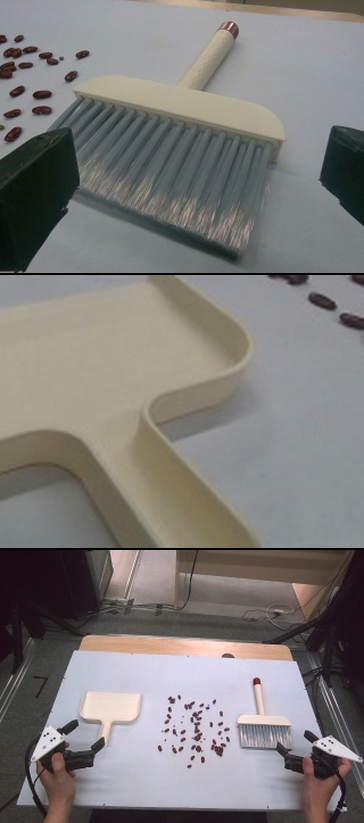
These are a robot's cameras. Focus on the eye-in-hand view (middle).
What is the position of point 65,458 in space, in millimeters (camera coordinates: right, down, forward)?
(-39, 15, 173)

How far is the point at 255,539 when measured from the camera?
0.503ft

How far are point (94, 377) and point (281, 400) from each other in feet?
0.26

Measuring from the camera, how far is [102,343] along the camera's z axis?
0.773ft

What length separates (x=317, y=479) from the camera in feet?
0.64

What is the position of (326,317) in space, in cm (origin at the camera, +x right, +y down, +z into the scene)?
(8.0, -5.3, 29.4)

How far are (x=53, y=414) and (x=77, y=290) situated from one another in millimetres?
103

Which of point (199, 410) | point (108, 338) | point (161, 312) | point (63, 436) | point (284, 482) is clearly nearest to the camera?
point (63, 436)

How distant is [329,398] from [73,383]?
112 mm

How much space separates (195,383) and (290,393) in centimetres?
5.6

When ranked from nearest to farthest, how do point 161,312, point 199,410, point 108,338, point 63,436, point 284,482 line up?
point 63,436 < point 284,482 < point 199,410 < point 108,338 < point 161,312

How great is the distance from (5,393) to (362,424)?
146 mm

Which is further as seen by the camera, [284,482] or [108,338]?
[108,338]

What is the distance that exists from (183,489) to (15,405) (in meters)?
0.07

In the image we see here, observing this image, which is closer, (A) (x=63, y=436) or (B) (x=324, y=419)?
(A) (x=63, y=436)

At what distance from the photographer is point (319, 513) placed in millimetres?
183

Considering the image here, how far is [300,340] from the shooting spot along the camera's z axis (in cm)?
26.9

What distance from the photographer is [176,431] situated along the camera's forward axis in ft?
0.66

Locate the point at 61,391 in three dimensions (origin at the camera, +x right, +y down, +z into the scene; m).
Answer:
(-0.049, -0.008, 0.206)

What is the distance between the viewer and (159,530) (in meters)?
0.17

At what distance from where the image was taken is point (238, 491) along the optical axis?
184 millimetres

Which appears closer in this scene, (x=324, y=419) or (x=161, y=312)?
(x=324, y=419)

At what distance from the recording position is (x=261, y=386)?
234mm
